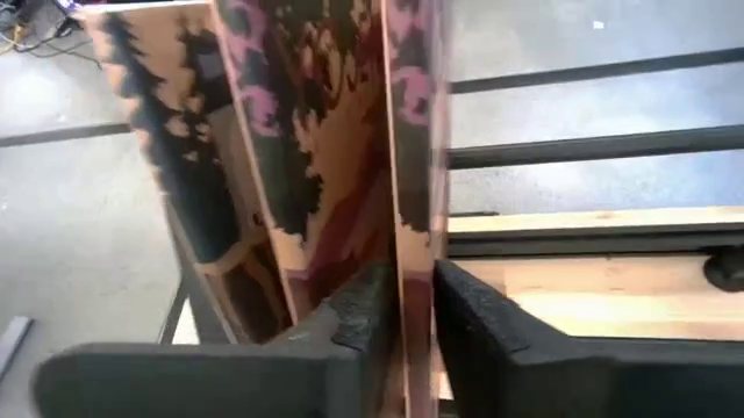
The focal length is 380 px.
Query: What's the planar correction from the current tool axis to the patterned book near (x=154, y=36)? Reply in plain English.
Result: The horizontal and vertical correction to target the patterned book near (x=154, y=36) is 5.3 cm left and 6.3 cm up.
